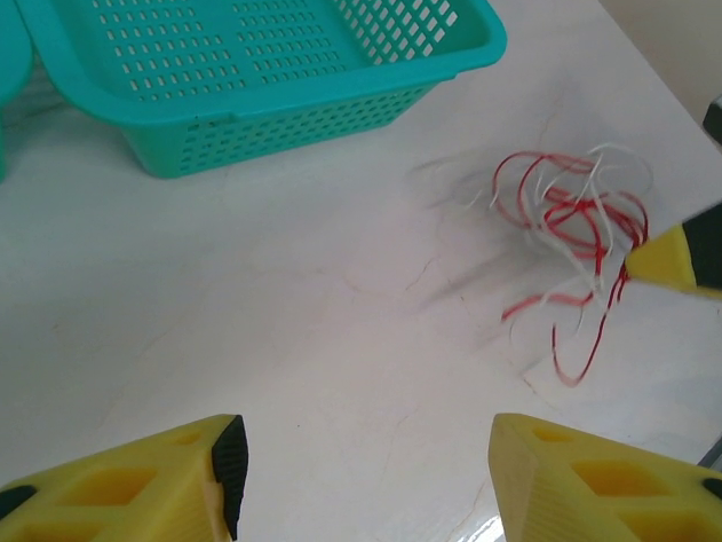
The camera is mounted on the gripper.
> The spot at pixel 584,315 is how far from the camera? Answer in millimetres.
360
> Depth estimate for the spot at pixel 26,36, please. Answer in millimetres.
177
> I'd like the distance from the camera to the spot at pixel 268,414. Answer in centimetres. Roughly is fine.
25
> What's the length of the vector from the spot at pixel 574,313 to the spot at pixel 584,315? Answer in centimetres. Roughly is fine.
1
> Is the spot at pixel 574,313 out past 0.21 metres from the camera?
yes
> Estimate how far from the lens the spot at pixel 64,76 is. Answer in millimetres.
175
